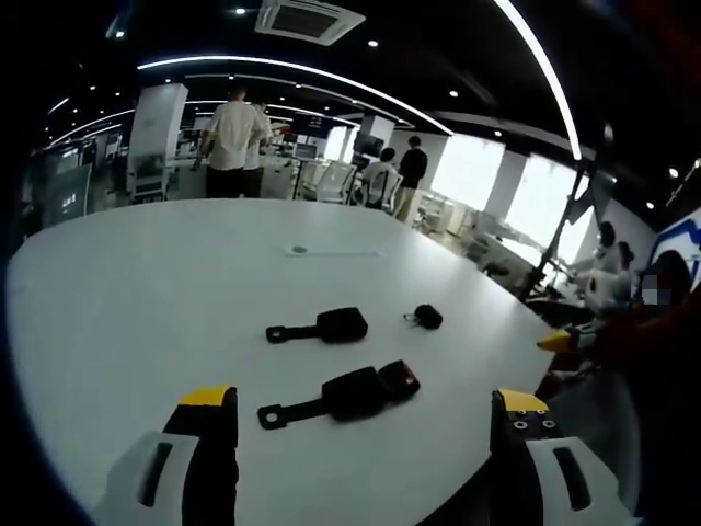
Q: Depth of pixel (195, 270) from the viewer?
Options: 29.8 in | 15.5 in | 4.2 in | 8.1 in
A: 15.5 in
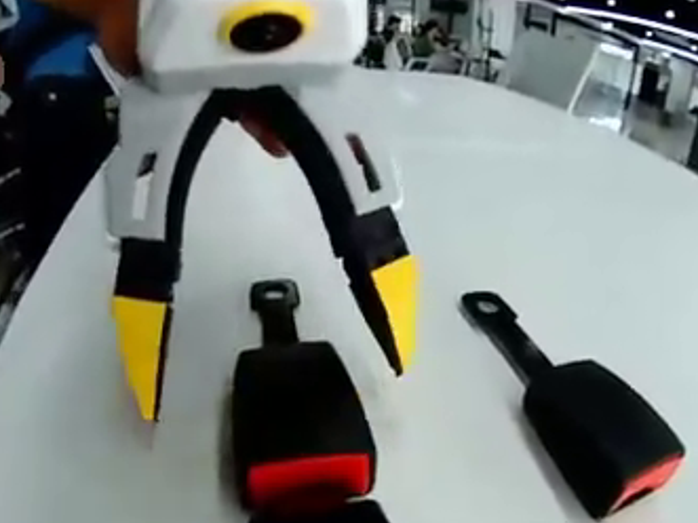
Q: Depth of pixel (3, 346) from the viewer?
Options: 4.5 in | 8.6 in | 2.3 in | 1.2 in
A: 8.6 in
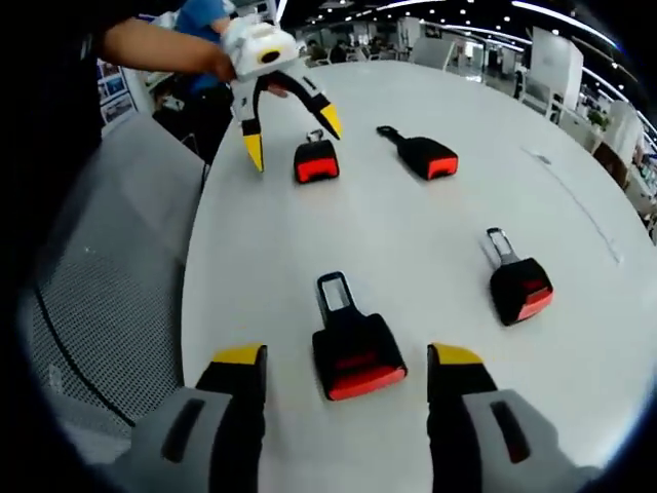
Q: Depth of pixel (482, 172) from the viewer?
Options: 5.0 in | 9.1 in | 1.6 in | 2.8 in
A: 9.1 in
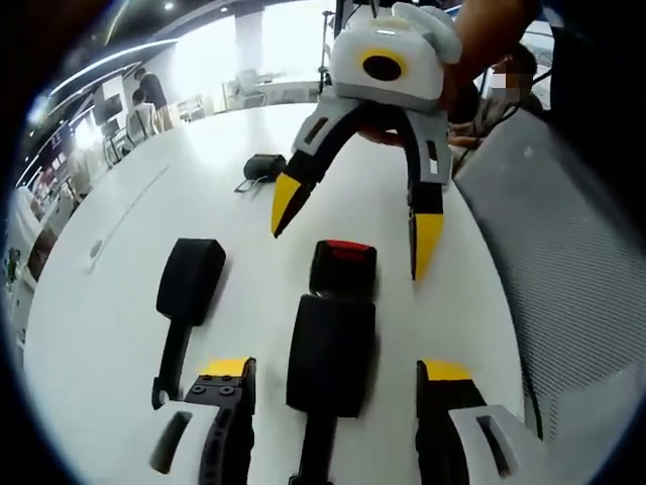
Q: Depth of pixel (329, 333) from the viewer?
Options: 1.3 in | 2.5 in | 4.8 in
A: 4.8 in
